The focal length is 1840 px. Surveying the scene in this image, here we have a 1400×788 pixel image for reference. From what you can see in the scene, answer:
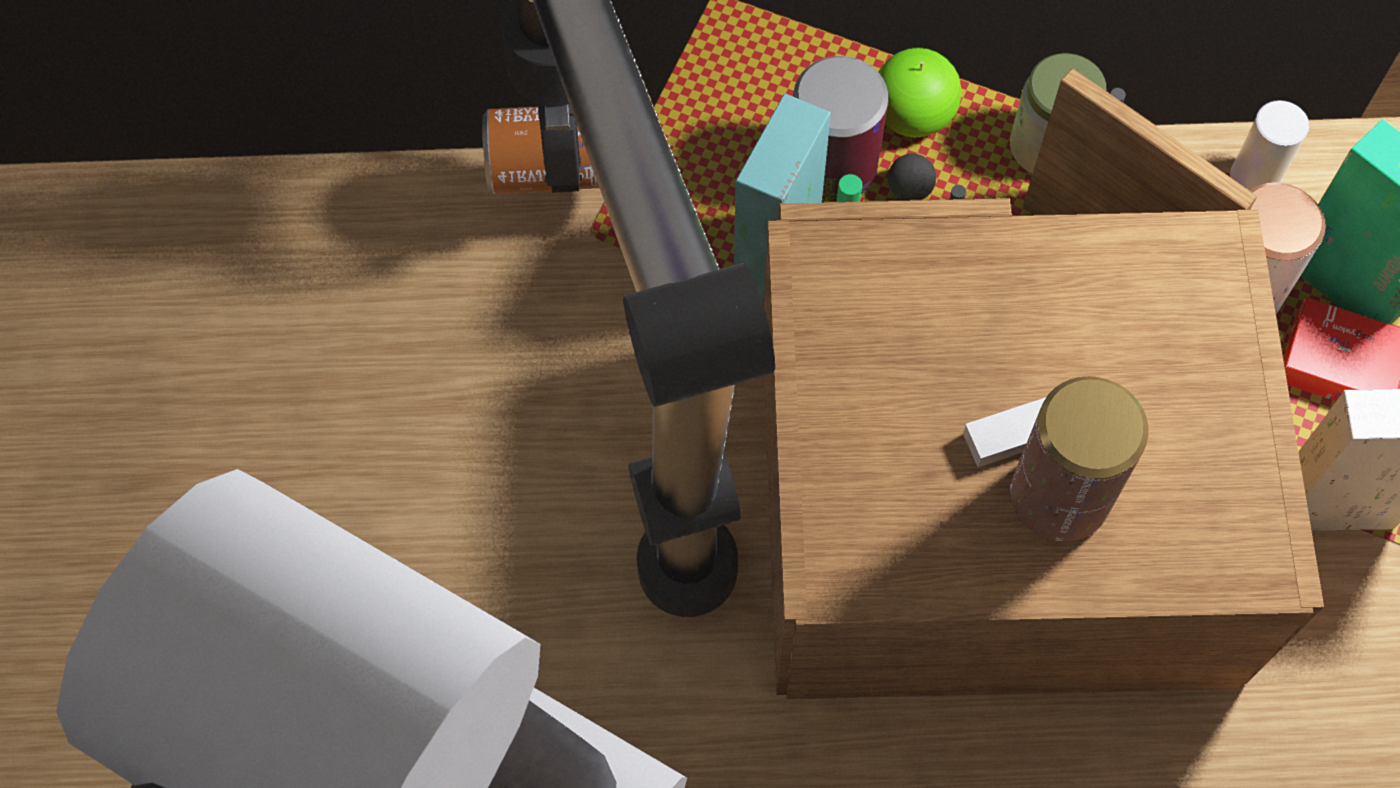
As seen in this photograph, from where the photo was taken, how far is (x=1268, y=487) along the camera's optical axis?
1.210 metres

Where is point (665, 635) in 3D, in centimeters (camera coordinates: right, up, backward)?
(-2.6, -18.0, -137.0)

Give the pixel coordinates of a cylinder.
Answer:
[1270,145]

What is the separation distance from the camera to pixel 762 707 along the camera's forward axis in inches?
53.02

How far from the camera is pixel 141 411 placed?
1.448 m

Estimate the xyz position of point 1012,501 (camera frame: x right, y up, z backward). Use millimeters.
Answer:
(204, -70, -1200)

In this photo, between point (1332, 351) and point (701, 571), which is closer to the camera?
point (701, 571)

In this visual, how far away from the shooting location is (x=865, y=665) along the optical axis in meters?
1.268

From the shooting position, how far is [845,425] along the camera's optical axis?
1.231 meters

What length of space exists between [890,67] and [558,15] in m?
0.491

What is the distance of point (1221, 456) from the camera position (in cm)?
121.9

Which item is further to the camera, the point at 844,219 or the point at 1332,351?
the point at 1332,351

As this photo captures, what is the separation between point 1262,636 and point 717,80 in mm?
656

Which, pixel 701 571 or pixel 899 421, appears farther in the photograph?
pixel 701 571

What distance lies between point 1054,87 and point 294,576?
3.298 ft

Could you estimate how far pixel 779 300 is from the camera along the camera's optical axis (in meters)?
1.269

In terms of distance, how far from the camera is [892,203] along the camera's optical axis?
130.0 cm

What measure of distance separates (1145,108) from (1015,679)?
100.0 cm
